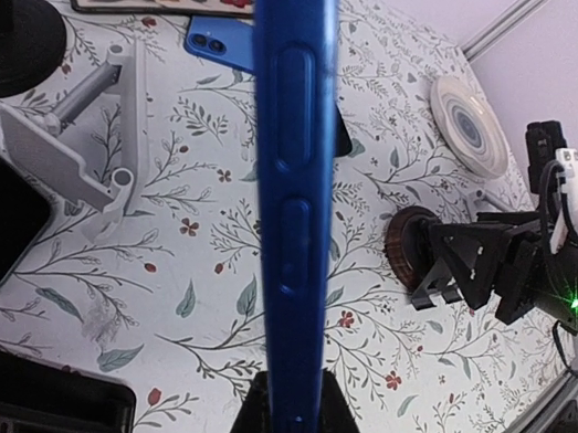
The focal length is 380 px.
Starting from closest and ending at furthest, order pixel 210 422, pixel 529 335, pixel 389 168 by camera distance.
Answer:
1. pixel 210 422
2. pixel 389 168
3. pixel 529 335

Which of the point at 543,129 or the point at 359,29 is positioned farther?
the point at 359,29

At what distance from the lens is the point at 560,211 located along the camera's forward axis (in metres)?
0.218

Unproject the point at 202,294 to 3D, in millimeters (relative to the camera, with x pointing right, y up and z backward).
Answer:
(-59, -53, -250)

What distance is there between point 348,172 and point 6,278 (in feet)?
1.011

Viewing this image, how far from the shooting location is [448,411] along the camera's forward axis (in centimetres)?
31.9

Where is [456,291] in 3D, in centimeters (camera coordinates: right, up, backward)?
(17.6, -8.0, -36.5)

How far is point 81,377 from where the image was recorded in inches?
7.22

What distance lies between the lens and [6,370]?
0.160 metres

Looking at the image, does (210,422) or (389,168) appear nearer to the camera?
(210,422)

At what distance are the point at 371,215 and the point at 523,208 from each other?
0.394 m

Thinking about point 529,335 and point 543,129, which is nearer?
point 543,129

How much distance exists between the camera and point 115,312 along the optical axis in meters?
0.215

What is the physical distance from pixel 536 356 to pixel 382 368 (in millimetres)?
317

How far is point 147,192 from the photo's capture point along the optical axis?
0.841ft

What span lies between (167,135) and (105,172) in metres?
0.060

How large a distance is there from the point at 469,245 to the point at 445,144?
248 mm

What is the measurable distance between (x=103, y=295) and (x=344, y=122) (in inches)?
11.67

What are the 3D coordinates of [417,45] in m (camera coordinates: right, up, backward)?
(0.228, 0.301, -0.595)

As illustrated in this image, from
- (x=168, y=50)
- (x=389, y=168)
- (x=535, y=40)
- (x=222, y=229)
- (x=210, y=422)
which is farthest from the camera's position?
(x=535, y=40)

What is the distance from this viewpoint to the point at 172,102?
0.967 ft

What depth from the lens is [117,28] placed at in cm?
29.1

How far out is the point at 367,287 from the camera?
12.83 inches
